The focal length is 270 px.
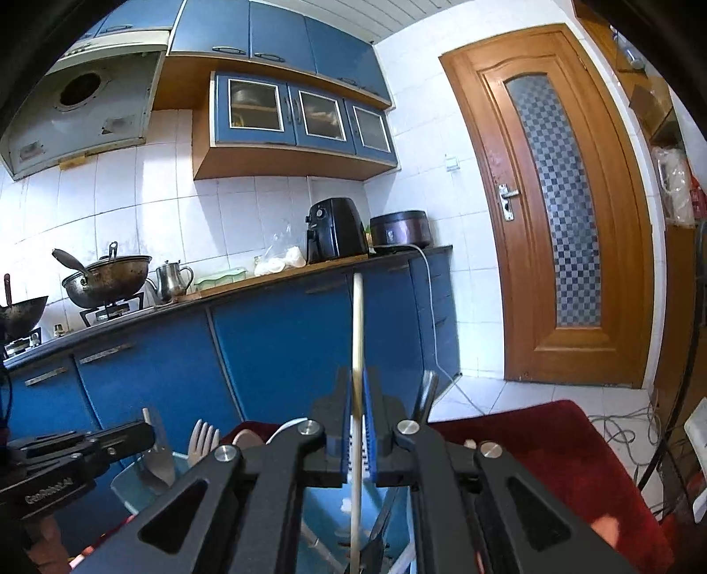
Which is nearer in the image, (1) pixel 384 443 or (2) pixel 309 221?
(1) pixel 384 443

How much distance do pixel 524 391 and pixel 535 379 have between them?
9.7 cm

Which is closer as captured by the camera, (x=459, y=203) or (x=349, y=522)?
(x=349, y=522)

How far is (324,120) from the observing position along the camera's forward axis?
3.541ft

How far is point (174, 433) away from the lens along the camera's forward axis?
50.3 cm

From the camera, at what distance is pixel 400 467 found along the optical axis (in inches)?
2.72

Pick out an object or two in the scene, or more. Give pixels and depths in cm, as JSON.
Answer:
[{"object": "pale chopstick", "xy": [357, 353], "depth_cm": 12.4}, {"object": "holder", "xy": [318, 530], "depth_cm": 11.5}]

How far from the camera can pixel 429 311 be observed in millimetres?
1270

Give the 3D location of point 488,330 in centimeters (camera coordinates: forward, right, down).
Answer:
(136.8, 73.7, 12.9)

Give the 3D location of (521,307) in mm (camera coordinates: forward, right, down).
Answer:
(1177, 834, 4)

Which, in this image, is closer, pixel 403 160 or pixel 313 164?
pixel 313 164

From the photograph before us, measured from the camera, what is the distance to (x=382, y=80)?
1286mm

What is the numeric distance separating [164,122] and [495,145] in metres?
1.60

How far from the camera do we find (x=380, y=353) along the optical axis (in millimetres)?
1026

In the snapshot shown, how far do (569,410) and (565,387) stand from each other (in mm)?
1155

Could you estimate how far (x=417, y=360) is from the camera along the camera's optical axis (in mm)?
1205

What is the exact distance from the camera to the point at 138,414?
44.3 centimetres

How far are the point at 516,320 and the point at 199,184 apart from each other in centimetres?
165.8
